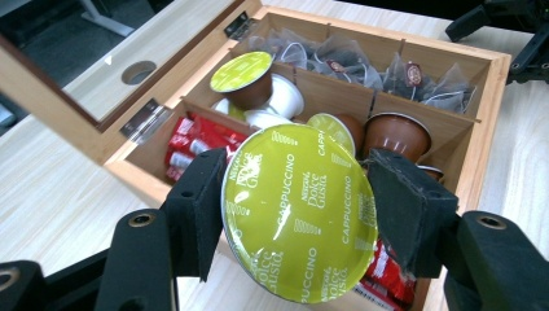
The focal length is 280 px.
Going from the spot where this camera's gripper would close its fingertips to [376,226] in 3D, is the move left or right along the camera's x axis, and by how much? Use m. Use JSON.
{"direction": "right", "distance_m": 0.025}

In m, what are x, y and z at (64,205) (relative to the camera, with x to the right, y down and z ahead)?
(-0.212, 0.050, 0.281)

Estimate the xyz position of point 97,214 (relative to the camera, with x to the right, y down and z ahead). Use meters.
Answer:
(-0.171, 0.057, 0.270)

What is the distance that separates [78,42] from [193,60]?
77.38 inches

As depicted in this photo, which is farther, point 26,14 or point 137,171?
point 26,14

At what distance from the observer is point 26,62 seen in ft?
0.558

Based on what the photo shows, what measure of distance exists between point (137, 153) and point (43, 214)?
15.2 centimetres

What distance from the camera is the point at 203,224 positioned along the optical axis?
76 mm

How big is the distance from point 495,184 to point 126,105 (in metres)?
0.312

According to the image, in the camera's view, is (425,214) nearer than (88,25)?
Yes

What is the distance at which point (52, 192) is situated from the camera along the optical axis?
0.956ft

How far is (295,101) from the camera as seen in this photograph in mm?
259

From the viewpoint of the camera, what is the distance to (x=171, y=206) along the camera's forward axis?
71 millimetres

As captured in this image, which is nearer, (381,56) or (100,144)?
(100,144)

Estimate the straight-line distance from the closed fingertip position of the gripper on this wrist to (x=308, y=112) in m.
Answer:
0.168

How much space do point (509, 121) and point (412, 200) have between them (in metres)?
0.278

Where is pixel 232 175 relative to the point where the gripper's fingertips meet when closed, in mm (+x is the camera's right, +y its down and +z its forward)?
(-23, -1, -27)

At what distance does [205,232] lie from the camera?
0.077m

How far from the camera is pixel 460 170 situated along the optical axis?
0.173 metres

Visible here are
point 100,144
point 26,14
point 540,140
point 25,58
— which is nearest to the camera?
point 25,58

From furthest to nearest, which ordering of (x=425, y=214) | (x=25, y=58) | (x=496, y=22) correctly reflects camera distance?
(x=496, y=22) > (x=25, y=58) > (x=425, y=214)

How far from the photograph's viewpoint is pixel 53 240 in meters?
0.260

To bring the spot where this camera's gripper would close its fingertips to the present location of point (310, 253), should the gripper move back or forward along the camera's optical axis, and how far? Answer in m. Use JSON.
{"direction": "back", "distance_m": 0.029}

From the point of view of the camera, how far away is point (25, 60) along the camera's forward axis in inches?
6.66

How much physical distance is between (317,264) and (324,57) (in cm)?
22.6

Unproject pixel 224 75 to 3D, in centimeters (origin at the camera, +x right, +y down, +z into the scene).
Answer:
(-4.1, -6.5, 22.8)

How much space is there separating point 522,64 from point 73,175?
448mm
